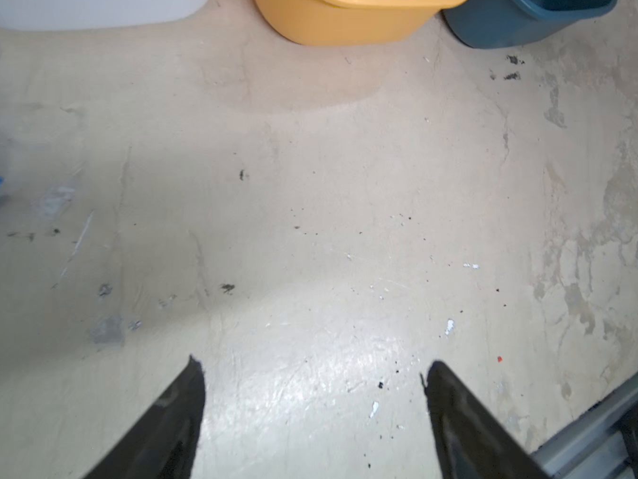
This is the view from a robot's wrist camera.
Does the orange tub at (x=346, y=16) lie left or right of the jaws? right
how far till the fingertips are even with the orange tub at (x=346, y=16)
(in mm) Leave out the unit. 148
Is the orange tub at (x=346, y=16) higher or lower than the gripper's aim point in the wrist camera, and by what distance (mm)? up 91
